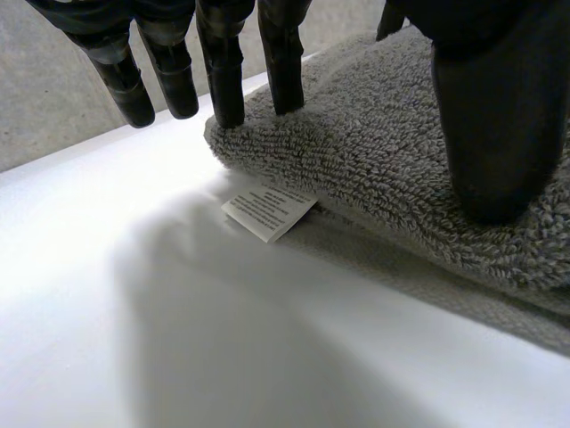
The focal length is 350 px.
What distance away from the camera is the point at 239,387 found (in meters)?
0.164

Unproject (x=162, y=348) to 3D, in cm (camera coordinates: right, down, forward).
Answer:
(-6.8, 7.2, 19.1)

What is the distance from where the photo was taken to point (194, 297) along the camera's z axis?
219 millimetres

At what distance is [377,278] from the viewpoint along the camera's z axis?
0.203m

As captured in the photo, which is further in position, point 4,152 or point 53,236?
point 4,152

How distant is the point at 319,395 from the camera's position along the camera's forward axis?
15.4 cm

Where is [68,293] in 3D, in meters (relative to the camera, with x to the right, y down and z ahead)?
(-0.155, 0.055, 0.247)

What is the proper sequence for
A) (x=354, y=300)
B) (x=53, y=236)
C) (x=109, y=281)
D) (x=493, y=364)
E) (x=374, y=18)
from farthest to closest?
(x=374, y=18)
(x=53, y=236)
(x=109, y=281)
(x=354, y=300)
(x=493, y=364)

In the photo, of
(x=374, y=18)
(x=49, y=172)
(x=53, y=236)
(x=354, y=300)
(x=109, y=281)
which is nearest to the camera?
(x=354, y=300)

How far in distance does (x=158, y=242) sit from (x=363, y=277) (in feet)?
0.542

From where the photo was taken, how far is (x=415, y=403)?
0.144m

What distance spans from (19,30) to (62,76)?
73 millimetres

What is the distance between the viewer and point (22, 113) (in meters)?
0.528

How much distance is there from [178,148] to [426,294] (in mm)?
363

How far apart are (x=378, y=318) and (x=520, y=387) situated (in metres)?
0.064

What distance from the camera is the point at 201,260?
24.9cm

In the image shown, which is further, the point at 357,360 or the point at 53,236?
the point at 53,236

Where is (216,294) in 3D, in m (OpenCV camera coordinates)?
(-0.043, 0.048, 0.218)

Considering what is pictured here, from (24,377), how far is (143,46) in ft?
1.859

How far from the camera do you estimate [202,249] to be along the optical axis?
259mm

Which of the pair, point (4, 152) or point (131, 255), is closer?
point (131, 255)

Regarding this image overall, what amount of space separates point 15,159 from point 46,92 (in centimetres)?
11.5

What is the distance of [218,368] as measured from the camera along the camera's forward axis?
0.174m
